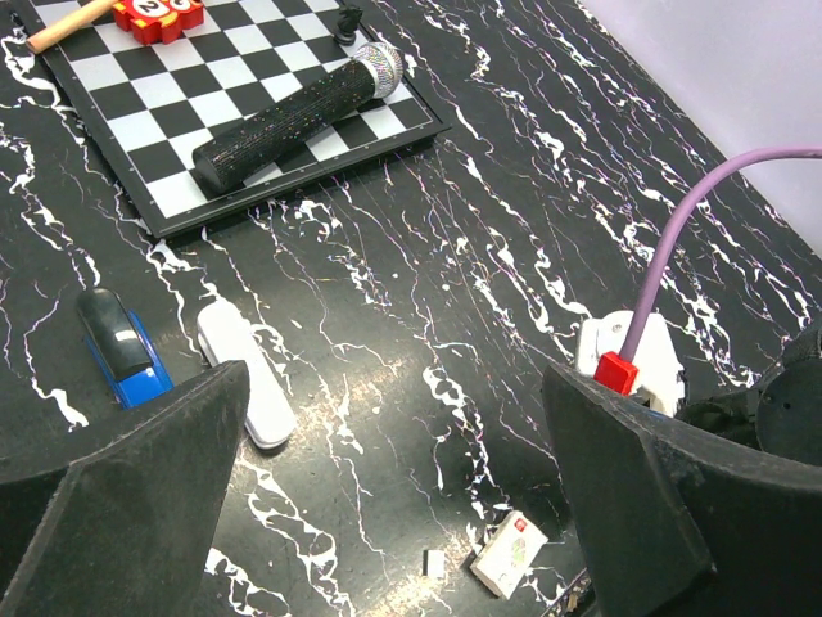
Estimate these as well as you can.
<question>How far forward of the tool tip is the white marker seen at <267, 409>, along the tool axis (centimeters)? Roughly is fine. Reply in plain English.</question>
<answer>In the gripper's forward direction, the gap from the tips to the white marker seen at <267, 409> measures 9cm.</answer>
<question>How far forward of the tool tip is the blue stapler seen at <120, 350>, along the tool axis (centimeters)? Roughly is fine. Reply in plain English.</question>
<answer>In the gripper's forward direction, the gap from the tips to the blue stapler seen at <120, 350> measures 10cm.</answer>
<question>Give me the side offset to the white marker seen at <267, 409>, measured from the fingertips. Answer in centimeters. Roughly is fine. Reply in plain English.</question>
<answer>To be in line with the white marker seen at <267, 409>, the fingertips should slide 9cm to the left.</answer>
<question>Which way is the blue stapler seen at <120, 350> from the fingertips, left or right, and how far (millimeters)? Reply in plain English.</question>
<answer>The lateral offset of the blue stapler seen at <120, 350> from the gripper fingertips is 177mm to the left.</answer>
